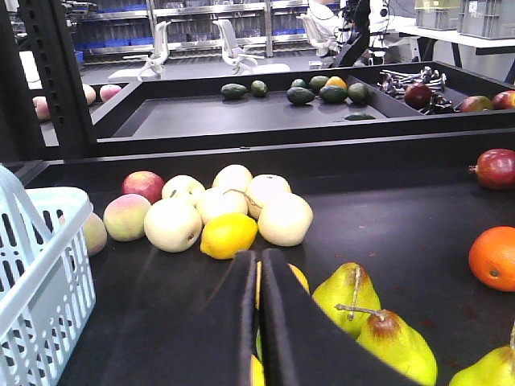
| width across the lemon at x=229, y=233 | 0.080 m |
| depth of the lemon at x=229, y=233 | 0.575 m |
